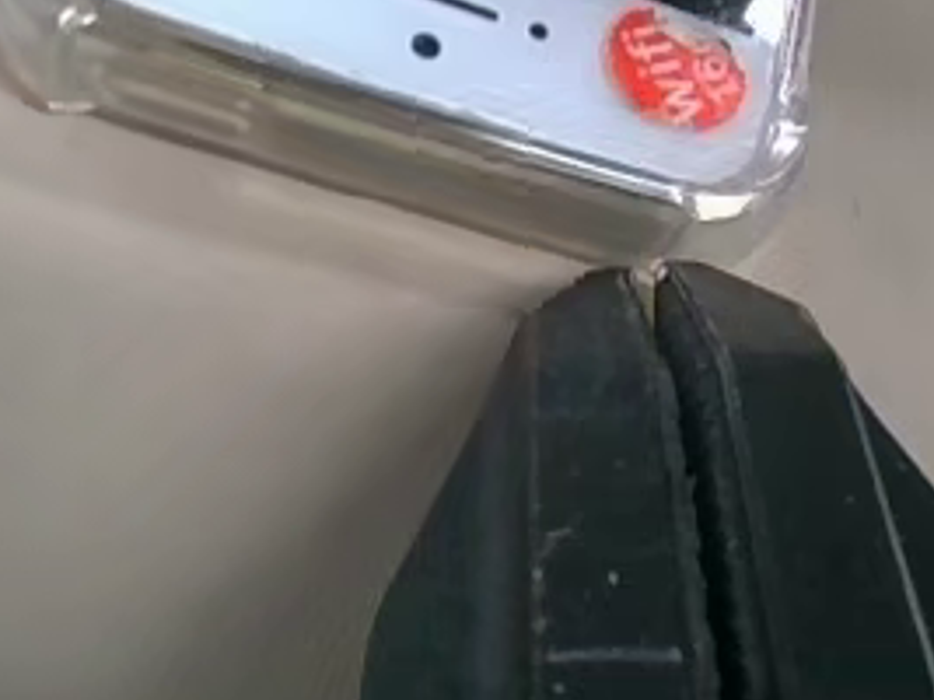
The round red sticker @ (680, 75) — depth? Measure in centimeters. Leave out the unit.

10.5

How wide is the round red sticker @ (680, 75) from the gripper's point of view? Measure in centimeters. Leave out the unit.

1.1

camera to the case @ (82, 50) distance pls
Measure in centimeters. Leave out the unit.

9.5

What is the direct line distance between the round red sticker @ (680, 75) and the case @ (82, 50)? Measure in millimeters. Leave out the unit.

43

